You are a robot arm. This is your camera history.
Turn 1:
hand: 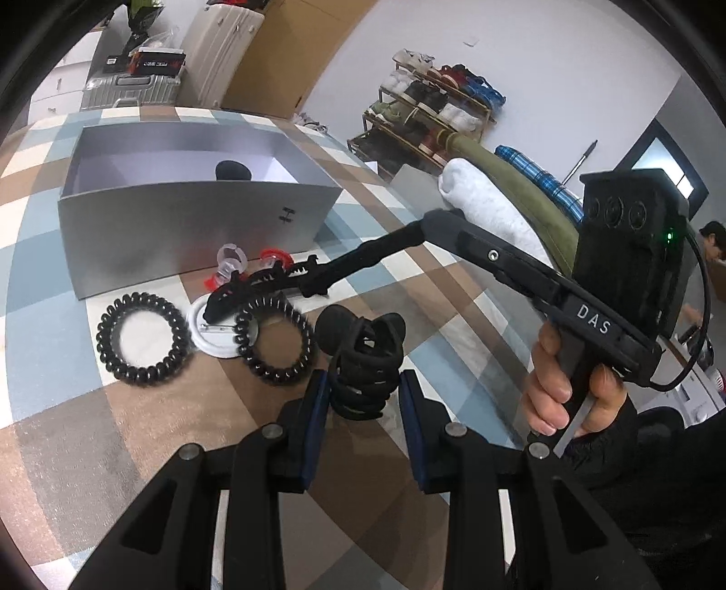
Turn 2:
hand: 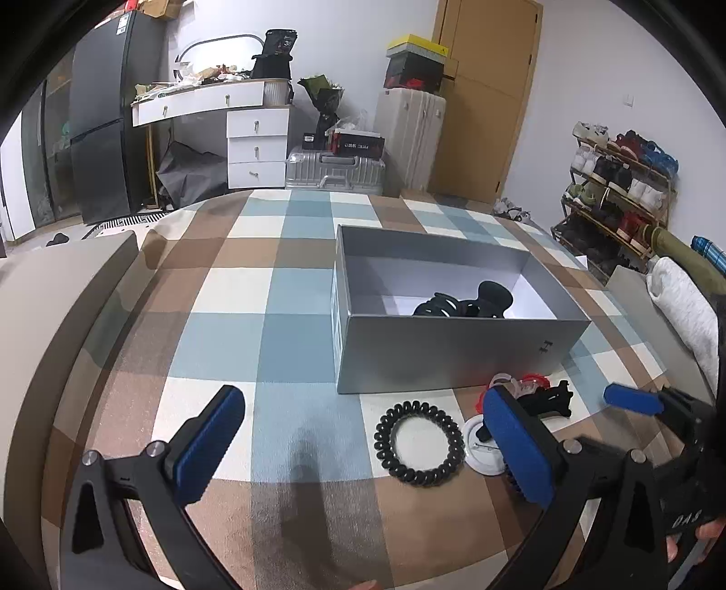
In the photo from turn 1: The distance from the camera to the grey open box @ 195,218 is 0.120 m.
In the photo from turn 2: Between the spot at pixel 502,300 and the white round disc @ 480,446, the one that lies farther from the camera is the spot at pixel 502,300.
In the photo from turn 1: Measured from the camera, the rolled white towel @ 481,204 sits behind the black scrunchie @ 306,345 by 0.222 m.
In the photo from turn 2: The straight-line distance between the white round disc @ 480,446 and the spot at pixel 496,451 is 0.011 m.
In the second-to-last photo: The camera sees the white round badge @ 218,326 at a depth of 0.137 m.
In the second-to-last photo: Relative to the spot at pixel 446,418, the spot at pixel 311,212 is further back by 0.101 m.
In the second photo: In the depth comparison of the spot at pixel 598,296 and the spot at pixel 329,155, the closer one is the spot at pixel 598,296.
